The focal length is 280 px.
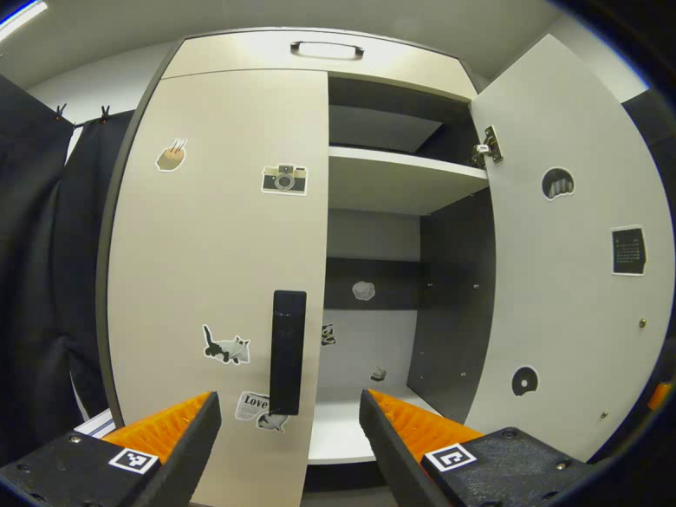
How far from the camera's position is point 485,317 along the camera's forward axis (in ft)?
1.17

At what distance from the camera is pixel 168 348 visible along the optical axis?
0.819 ft

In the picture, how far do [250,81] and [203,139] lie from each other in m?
0.12

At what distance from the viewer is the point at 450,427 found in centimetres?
9.2

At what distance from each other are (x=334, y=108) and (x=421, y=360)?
584 millimetres

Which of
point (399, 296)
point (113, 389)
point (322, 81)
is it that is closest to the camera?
point (113, 389)

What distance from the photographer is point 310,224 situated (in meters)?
0.29

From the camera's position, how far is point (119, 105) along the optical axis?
726mm

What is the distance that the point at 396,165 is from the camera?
0.34 metres

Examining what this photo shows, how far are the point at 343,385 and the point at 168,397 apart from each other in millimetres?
408

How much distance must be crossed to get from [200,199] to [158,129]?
14.3 centimetres

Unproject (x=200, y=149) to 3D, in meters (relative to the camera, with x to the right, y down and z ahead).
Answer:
(-0.158, -0.144, 0.279)

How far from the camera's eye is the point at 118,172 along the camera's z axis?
0.838 ft

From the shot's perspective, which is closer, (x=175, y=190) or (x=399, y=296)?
(x=175, y=190)

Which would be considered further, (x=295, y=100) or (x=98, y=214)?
(x=98, y=214)

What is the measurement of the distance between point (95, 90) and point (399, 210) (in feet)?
4.76

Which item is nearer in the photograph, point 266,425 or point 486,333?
point 266,425

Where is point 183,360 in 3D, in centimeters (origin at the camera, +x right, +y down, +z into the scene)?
(-16.7, 13.7, 25.1)

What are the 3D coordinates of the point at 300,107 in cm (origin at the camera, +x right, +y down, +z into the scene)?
(-3.9, -21.1, 30.5)

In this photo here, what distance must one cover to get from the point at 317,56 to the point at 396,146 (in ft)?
0.97

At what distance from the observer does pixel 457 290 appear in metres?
0.45

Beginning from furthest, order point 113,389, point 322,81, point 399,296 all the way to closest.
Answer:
point 399,296 → point 322,81 → point 113,389

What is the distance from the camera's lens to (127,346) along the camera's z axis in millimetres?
240
